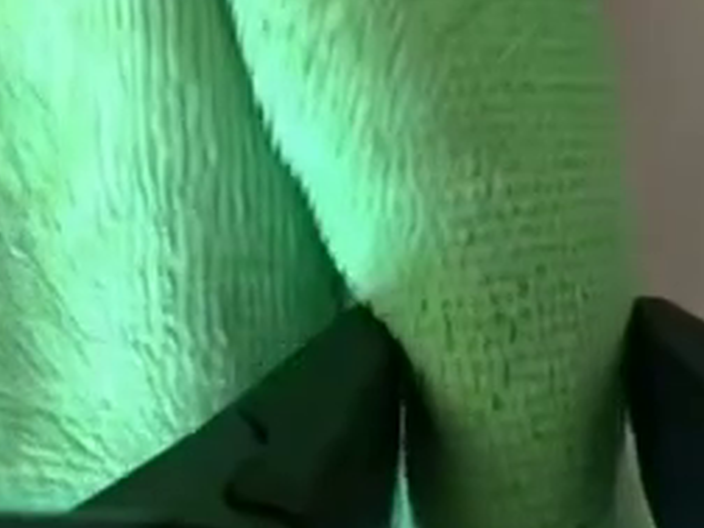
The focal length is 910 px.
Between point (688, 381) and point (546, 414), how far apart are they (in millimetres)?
18

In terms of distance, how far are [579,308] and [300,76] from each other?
39 mm

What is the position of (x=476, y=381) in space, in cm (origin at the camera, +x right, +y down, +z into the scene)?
(1.3, 1.2, 9.6)

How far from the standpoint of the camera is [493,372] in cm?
9.6

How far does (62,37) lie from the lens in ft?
0.365

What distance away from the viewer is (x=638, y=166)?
131mm

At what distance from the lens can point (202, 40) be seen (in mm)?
107

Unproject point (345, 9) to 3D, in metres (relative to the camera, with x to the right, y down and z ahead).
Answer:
(-0.001, -0.027, 0.094)

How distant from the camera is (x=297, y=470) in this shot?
0.219 ft

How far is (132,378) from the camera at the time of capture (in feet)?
0.378

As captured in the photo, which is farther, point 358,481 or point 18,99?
point 18,99

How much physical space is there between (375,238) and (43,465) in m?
0.055

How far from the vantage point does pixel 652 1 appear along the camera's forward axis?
127 millimetres

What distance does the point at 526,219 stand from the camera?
0.095 meters

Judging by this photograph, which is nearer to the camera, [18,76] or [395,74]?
[395,74]

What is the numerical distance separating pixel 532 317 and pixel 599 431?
1.6 centimetres

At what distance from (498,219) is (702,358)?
25 mm

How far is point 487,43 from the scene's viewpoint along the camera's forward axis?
94 millimetres

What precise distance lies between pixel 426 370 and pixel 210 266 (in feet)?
0.098

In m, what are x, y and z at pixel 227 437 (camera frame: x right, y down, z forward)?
(-0.009, 0.013, 0.072)
